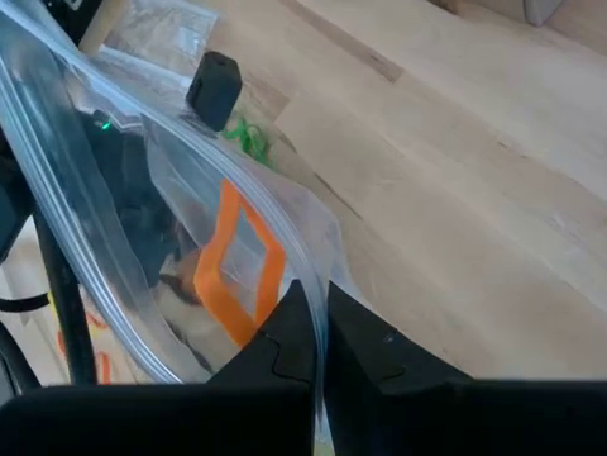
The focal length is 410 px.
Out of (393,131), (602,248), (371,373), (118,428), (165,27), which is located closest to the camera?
(118,428)

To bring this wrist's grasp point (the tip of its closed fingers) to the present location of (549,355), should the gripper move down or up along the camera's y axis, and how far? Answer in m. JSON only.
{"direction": "down", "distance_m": 0.049}

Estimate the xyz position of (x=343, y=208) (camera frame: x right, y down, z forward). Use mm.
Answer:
(28, -14, 295)

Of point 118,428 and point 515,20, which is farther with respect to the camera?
point 515,20

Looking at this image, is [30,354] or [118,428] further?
[30,354]

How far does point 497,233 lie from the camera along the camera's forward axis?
0.244 metres

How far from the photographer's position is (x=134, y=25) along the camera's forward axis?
17.50 inches

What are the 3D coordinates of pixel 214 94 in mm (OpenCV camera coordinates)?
(-48, -72, 218)

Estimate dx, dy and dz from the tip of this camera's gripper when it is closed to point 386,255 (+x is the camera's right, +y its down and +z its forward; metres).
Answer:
(0.050, 0.000, 0.166)

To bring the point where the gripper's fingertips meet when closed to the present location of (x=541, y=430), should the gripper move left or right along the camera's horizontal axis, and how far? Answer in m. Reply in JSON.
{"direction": "right", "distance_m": 0.017}

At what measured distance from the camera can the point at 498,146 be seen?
0.249 m

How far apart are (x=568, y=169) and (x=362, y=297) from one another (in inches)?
5.50

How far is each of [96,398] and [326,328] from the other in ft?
0.183

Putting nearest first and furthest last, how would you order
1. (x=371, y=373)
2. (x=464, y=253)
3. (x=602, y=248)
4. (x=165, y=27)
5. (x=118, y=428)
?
(x=118, y=428), (x=371, y=373), (x=602, y=248), (x=464, y=253), (x=165, y=27)

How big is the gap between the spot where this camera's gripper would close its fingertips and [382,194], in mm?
184

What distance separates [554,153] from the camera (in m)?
0.235

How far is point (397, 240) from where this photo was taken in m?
0.273

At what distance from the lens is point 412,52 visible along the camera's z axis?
283 mm

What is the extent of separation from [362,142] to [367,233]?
2.55 inches

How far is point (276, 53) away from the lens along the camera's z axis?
342 millimetres

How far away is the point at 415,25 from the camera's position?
11.17 inches

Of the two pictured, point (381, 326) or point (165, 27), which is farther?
point (165, 27)

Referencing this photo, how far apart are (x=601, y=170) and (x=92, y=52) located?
0.520m

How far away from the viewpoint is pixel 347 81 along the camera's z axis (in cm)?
30.6

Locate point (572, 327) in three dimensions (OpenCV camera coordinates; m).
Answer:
(0.140, 0.052, 0.221)

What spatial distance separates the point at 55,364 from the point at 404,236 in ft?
1.372

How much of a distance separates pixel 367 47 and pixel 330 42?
0.106 ft
